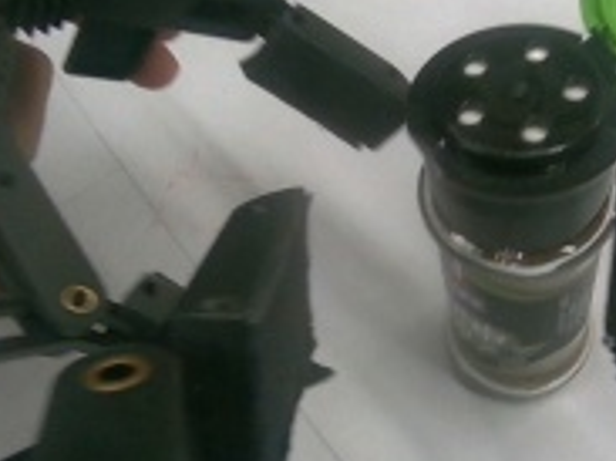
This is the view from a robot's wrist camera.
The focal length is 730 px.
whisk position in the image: no whisk in this image
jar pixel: [526, 243]
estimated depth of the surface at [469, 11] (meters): 0.28
